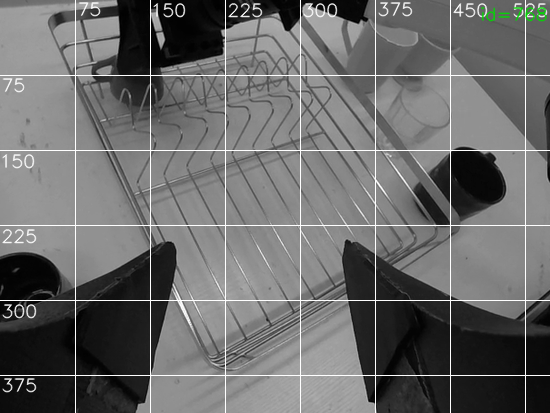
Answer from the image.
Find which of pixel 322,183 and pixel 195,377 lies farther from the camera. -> pixel 322,183
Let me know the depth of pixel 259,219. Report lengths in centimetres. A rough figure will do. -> 44 cm
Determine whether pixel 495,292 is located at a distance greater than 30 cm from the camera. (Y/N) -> Y
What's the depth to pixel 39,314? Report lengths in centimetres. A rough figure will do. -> 8 cm
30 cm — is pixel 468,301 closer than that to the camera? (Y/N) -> N
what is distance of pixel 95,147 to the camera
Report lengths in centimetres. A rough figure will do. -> 43 cm
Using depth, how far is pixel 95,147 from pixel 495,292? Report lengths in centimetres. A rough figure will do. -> 57 cm
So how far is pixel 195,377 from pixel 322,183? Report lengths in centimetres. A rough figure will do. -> 29 cm
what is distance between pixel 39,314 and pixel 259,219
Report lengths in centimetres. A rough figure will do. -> 37 cm
